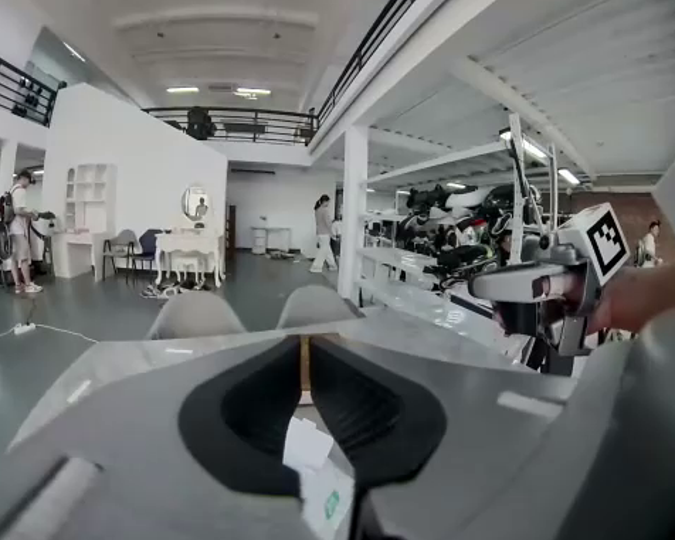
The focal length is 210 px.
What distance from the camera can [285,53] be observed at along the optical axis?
13.451 feet

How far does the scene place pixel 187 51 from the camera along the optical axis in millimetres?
3111

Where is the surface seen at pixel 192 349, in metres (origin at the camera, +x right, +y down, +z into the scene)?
(-0.409, 0.248, 0.533)

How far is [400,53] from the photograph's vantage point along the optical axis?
1345 millimetres

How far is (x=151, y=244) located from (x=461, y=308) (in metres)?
4.34

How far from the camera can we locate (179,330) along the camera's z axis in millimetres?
681

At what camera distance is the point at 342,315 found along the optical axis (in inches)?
40.40

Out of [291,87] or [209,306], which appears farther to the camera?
[291,87]

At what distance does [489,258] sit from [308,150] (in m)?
4.68

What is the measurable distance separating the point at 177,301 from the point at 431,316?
6.291 feet

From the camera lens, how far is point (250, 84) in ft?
16.15

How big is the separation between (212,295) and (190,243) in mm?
2705

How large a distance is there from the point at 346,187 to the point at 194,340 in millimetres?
2754

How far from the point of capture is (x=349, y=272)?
310.3 cm

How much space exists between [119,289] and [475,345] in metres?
3.89

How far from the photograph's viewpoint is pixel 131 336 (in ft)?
4.91

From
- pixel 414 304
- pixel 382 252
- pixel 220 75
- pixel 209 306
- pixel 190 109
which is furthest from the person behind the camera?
pixel 220 75

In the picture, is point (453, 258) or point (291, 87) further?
point (291, 87)

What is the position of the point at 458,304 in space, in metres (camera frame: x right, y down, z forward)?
(1.280, 0.385, 2.199)

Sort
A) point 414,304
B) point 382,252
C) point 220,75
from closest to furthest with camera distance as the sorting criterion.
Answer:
point 414,304 < point 382,252 < point 220,75

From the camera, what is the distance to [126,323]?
1.64 metres

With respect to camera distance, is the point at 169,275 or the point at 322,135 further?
the point at 322,135

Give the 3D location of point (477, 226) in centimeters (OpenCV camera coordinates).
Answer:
(83.7, -23.3, 117.5)
